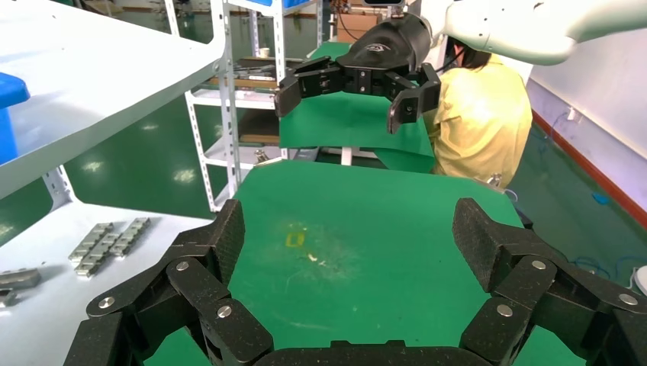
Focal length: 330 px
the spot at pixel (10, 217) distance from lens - 6.4 feet
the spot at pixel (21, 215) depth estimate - 6.5 feet
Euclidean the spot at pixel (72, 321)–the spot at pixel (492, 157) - 5.0 feet
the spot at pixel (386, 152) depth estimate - 5.0 feet
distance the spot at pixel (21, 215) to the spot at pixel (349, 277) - 7.7 feet
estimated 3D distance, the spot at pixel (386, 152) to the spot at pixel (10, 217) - 7.3 feet
